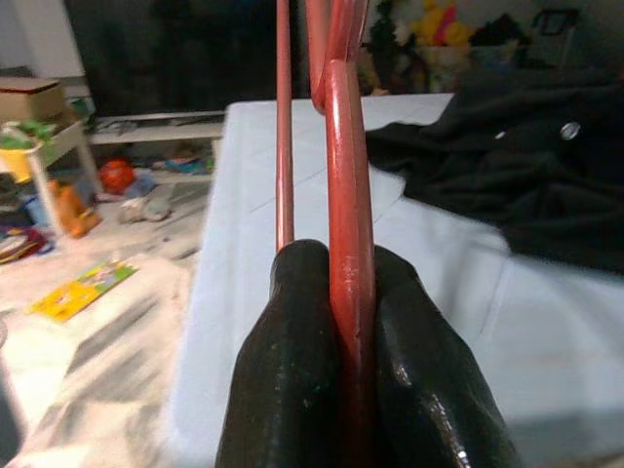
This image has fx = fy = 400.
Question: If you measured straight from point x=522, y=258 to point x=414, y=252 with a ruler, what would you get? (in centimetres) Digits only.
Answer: 7.9

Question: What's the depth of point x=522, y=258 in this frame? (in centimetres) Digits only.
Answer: 29.8

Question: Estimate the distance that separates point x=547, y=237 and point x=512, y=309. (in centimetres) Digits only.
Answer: 7.8

